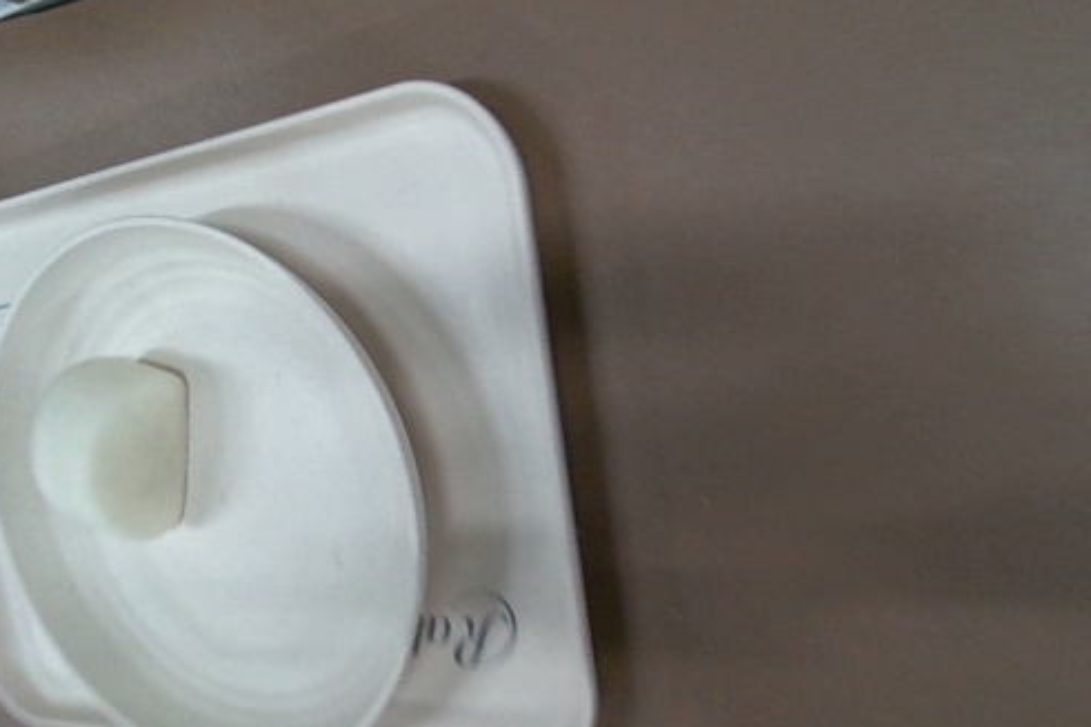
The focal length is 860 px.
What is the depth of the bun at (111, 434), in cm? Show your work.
Real span: about 6.4 cm
Opposite edges: (111, 359), (111, 532)
Span in pixels = 532 - 359 = 173 px
Distance = focal length * real span / span in pixels = 860 * 6.4 / 173 = 31.8 cm
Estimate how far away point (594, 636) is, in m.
0.28
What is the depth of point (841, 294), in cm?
22.3
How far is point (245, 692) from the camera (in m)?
0.34
